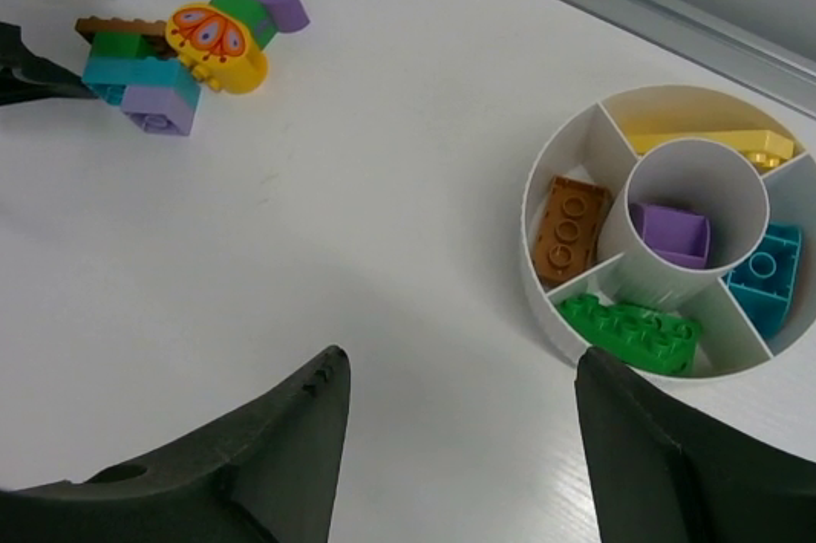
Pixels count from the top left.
is the green brick at (228, 0) on the left or right of the robot's hand in this shot?
=> Left
State whether the fingertips appear to the right or left of the purple brick at (158, 110) in the image.
=> Right
In the image, does the purple brick at (158, 110) appear up or down from the green brick at (228, 0)?
=> Down
